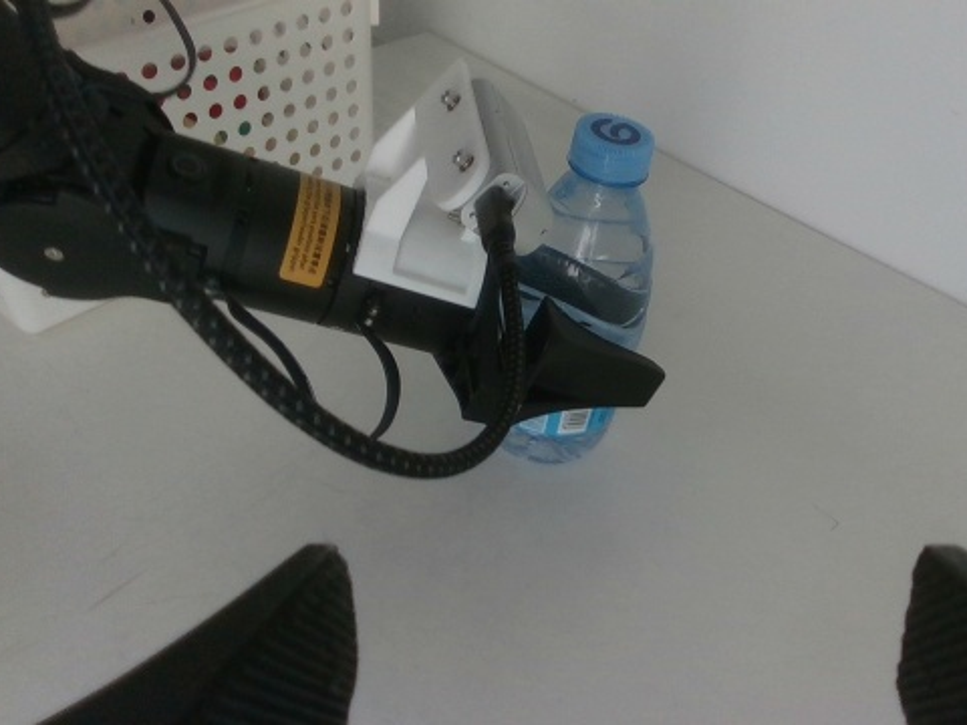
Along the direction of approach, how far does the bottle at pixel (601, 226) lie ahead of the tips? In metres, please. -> Roughly 0.248 m ahead of the tips.
